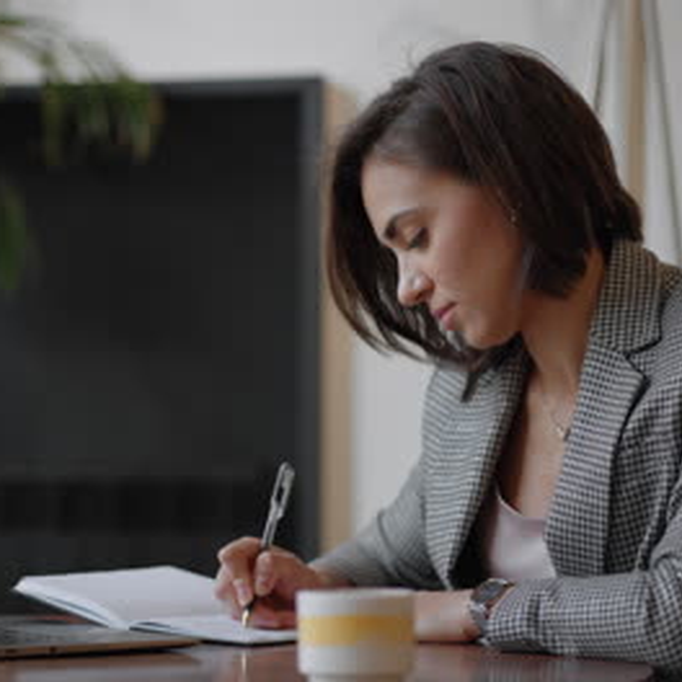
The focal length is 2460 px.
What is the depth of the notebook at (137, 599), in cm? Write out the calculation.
Endpoints: (13, 590), (295, 631)
Physical size ~ 24.4 cm
Size in pixels = sqrt((295 - 13)**2 + (631 - 590)**2) = 285 px
Distance = focal length * physical size / size in pixels = 2460 * 24.4 / 285 = 210.6 cm
